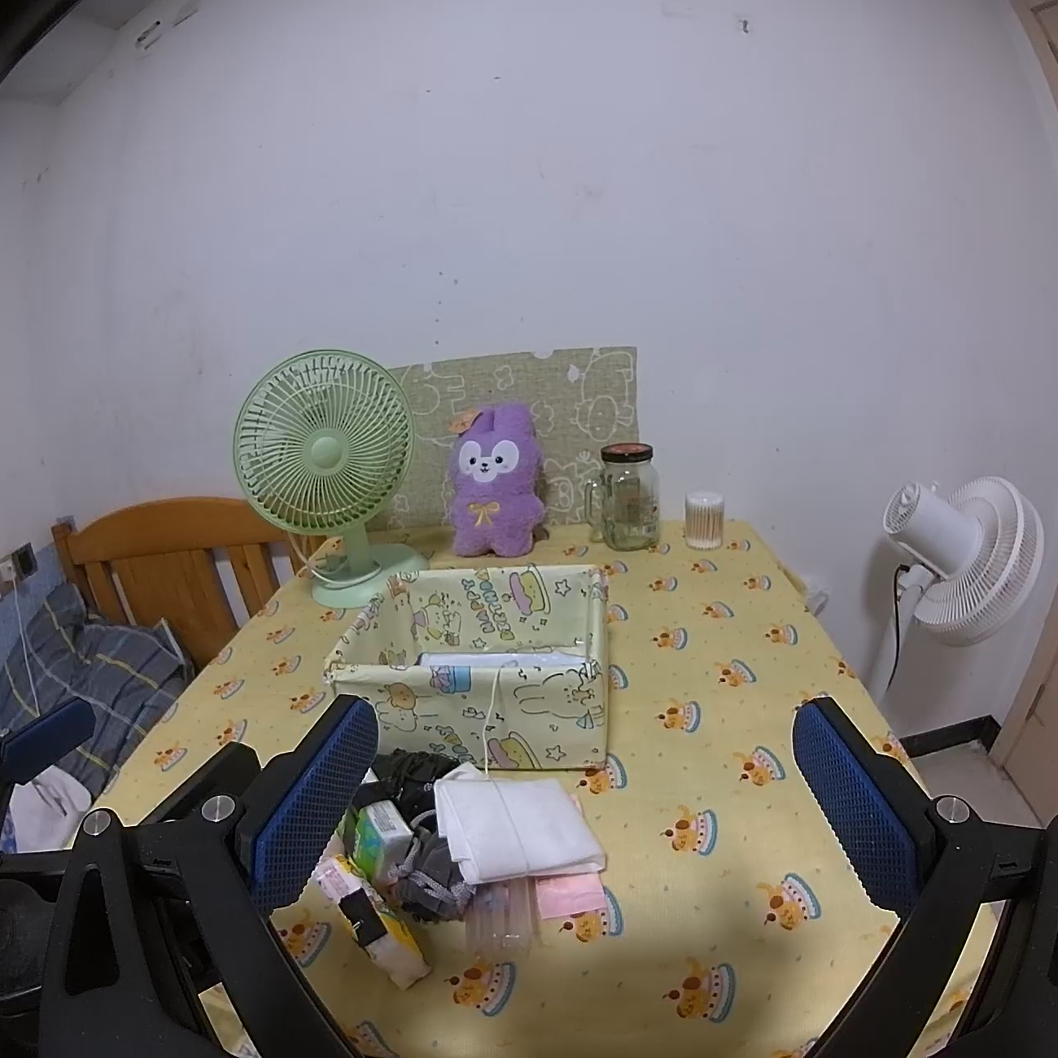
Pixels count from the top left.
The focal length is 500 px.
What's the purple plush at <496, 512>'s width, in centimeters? about 12.4 cm
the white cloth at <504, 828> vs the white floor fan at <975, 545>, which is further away the white floor fan
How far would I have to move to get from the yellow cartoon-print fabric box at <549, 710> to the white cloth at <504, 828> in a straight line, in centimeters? about 9.2 cm
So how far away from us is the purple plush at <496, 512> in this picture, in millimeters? about 693 mm
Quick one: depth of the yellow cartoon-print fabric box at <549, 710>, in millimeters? about 321 mm
